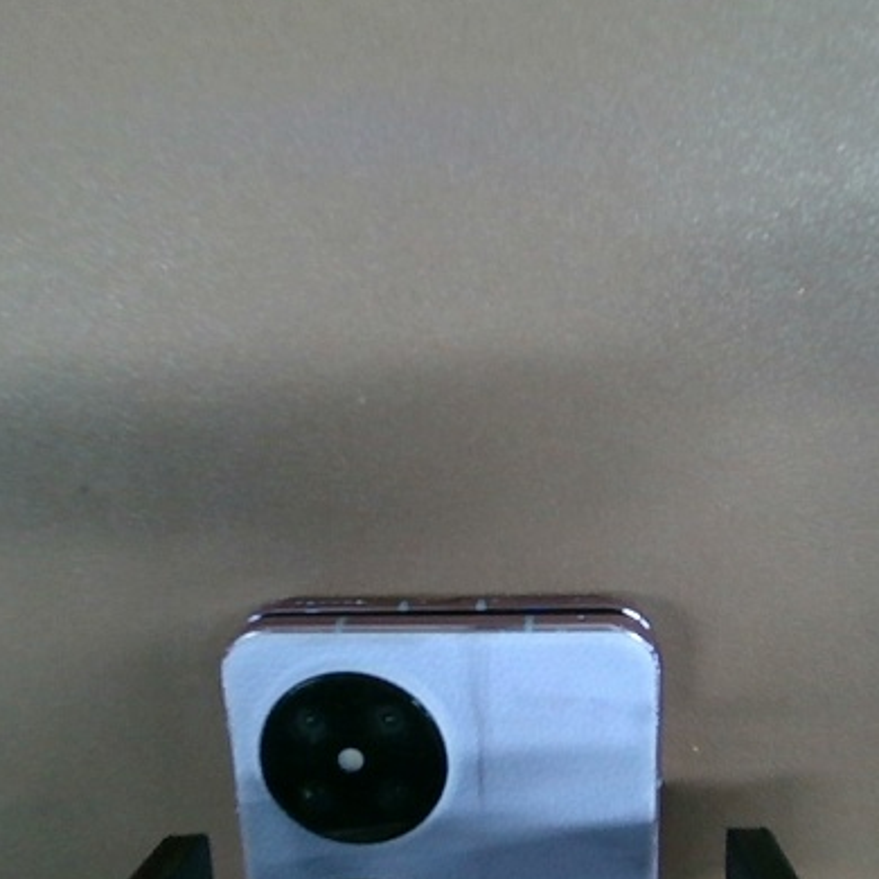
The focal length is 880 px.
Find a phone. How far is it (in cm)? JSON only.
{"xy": [445, 756], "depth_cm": 13.8}
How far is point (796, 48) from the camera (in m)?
0.129
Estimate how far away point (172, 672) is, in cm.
15.8
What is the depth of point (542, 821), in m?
0.142
